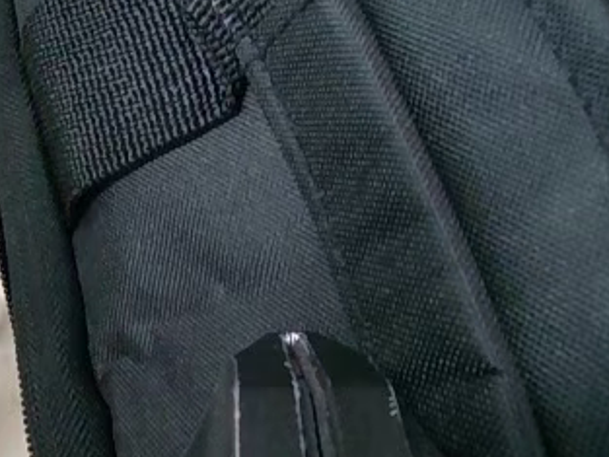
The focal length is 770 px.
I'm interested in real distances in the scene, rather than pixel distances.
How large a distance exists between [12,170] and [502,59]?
7.9 cm

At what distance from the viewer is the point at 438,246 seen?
91 mm

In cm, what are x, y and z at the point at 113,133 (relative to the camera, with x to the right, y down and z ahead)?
(-3.0, -1.5, 12.1)

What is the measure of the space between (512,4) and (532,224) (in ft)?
0.109

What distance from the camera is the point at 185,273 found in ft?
0.362

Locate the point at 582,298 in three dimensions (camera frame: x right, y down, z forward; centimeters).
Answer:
(2.9, 0.8, 8.3)

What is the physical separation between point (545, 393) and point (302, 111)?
4.9cm

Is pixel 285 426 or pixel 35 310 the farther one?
pixel 35 310

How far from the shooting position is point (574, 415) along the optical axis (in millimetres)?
81

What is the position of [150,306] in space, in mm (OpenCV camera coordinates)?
(-23, 12, 111)

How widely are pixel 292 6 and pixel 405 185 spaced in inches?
1.33

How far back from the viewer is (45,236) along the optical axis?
0.120m

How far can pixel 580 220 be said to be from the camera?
0.289 ft

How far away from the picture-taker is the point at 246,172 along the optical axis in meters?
0.111

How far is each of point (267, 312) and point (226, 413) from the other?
32 millimetres

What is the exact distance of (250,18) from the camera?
0.114m

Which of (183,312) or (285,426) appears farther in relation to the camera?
(183,312)

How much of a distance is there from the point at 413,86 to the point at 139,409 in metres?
0.057

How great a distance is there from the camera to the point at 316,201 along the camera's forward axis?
0.104 m

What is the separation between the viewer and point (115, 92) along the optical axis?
123mm
